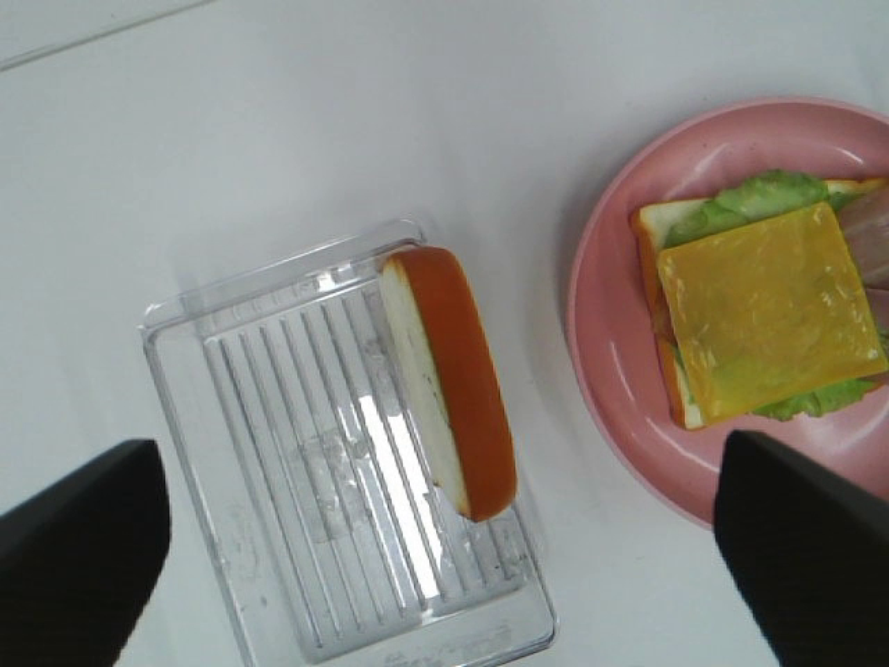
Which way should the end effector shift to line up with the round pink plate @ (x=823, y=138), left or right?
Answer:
Right
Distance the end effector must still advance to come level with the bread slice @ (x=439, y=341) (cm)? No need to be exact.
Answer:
10 cm
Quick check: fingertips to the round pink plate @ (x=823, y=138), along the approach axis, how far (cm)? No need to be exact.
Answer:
24 cm
